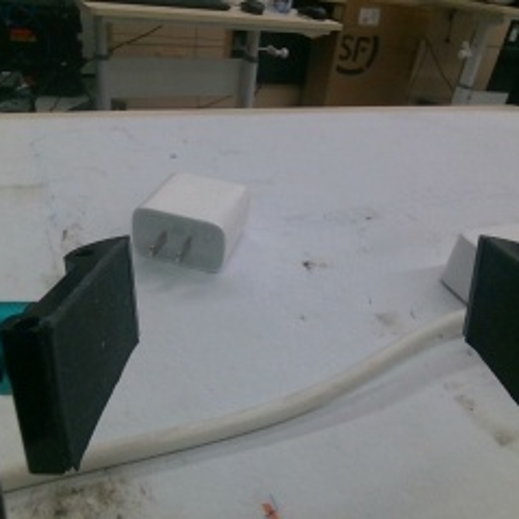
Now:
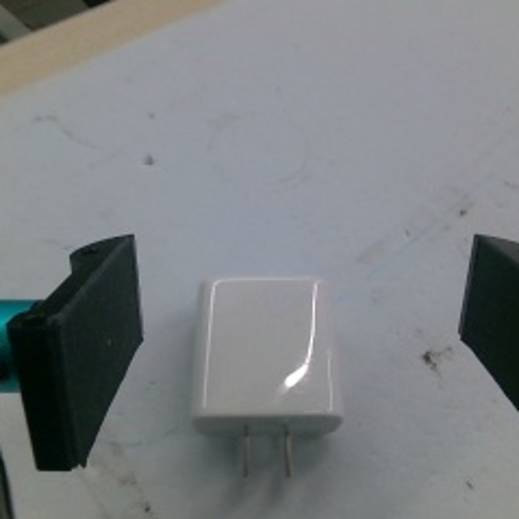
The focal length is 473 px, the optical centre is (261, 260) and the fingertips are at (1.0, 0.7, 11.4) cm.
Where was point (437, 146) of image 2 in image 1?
[367, 191]
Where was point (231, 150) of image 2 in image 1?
[227, 163]
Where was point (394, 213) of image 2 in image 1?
[320, 208]
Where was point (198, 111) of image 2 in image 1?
[216, 146]
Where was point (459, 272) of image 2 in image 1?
[350, 239]
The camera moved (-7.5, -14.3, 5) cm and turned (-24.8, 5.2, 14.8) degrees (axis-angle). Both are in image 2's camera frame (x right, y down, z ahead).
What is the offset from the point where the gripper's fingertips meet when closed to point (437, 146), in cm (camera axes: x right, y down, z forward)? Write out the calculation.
Match in image 1: (367, 191)
Lens distortion: small
Without the rotation = (367, 191) rotated by (24.8, -5.2, -14.8) degrees = (284, -69)
Parallax in y = -69 - 146 = -215 px
Pixels from centre = -69 - 260 = -329 px
Depth = (focal length * move down - pixels from centre * move ahead) / parallax = (473 * (-14.3) - (-329) * 5) / (-215) = (-6763.9 - (-1645)) / (-215) = -5118.9 / (-215) = 23.8 cm
Right of the camera = (x - centre x) * depth / focal length = (437 - 261) * 23.8 / 473 = 8.9 cm
Down from the camera = (y - centre y) * depth / focal length = (146 - 260) * 23.8 / 473 = -5.7 cm
Offset = (right, down, depth) - fingertips = (8.9, -5.7, 23.8) - (1.0, 0.7, 11.4) = (7.9, -6.4, 12.4) cm
Between the fingers? no
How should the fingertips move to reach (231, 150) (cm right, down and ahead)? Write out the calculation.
Match in image 1: (227, 163)
Lens distortion: small
Without the rotation = (227, 163) rotated by (24.8, -5.2, -14.8) degrees = (111, -67)
Parallax in y = -67 - 150 = -217 px
Pixels from centre = -67 - 260 = -327 px
Depth = (focal length * move down - pixels from centre * move ahead) / parallax = (473 * (-14.3) - (-327) * 5) / (-217) = (-6763.9 - (-1635)) / (-217) = -5128.9 / (-217) = 23.6 cm
Right of the camera = (x - centre x) * depth / focal length = (231 - 261) * 23.6 / 473 = -1.5 cm
Down from the camera = (y - centre y) * depth / focal length = (150 - 260) * 23.6 / 473 = -5.5 cm
Offset = (right, down, depth) - fingertips = (-1.5, -5.5, 23.6) - (1.0, 0.7, 11.4) = (-2.5, -6.2, 12.2) cm
Between the fingers? no
